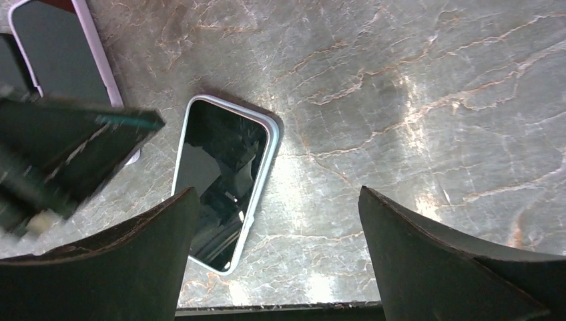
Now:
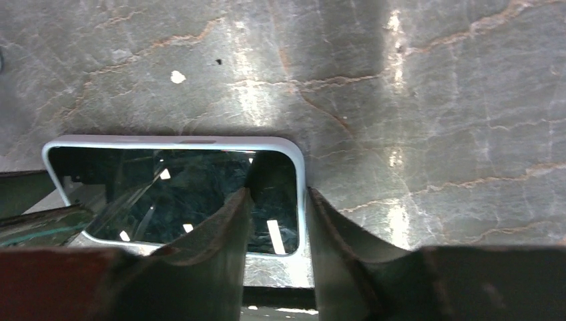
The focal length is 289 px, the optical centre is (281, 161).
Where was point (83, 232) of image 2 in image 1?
hidden
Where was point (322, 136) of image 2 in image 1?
[331, 185]
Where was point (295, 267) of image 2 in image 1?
[323, 284]
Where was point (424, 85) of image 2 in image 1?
[387, 151]
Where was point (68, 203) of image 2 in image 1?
hidden
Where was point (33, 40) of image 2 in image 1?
[160, 140]
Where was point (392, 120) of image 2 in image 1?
[372, 172]
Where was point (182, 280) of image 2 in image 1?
on the gripper
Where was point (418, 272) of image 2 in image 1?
on the gripper
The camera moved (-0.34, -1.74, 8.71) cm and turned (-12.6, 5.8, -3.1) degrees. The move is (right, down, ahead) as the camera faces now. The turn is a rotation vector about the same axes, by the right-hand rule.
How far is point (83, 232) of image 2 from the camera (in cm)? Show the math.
Match in image 1: hidden, so can't triangulate
Depth ≈ 19.3 cm
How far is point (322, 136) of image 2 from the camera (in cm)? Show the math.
Match in image 1: (331, 185)
Lens distortion: small
With the camera's turn undone = (331, 185) rotated by (12.6, -5.8, 3.1) degrees = (302, 123)
Shift in x = 302 - 322 = -20 px
Pixels from centre = 302 - 281 = 21 px
Depth = (focal length * move right - pixels from centre * move ahead) / shift = (289 * (-0.34) - 21 * 8.71) / (-20) = (-98.26 - 182.91) / (-20) = -281.17 / (-20) = 14.1 cm
